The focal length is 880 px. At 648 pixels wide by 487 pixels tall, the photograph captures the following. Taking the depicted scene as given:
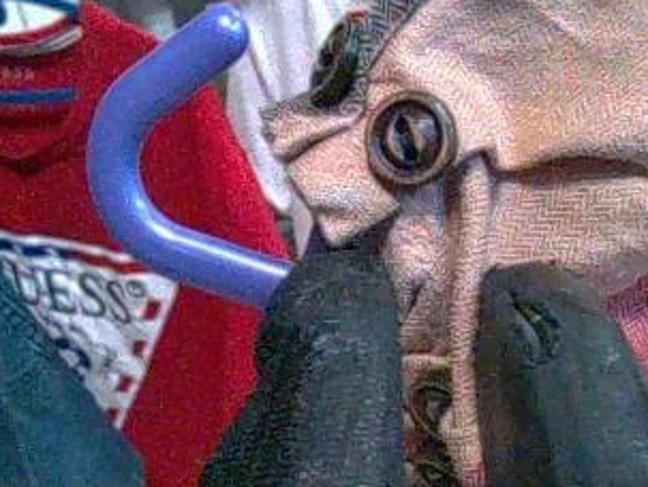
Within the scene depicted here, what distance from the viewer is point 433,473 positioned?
103 mm

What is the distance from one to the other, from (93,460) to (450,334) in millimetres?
566

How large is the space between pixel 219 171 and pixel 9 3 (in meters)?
0.187

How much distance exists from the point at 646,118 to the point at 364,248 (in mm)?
34

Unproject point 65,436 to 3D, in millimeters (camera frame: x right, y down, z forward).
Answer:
(-179, 134, 608)

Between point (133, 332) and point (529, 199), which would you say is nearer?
point (529, 199)

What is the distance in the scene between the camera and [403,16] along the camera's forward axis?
0.094 metres

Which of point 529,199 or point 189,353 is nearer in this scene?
point 529,199

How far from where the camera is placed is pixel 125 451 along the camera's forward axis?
24.88 inches

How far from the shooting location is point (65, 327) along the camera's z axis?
67.0cm

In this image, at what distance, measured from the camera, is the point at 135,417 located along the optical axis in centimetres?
69.2

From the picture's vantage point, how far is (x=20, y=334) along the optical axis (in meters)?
0.574

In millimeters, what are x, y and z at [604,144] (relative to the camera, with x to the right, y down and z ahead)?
(30, -11, 91)

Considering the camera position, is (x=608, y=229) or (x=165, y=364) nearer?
(x=608, y=229)

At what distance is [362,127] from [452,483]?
0.145ft

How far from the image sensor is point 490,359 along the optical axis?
0.089m

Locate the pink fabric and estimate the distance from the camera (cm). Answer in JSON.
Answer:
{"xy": [638, 152], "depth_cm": 9.0}

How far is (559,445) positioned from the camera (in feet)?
0.215
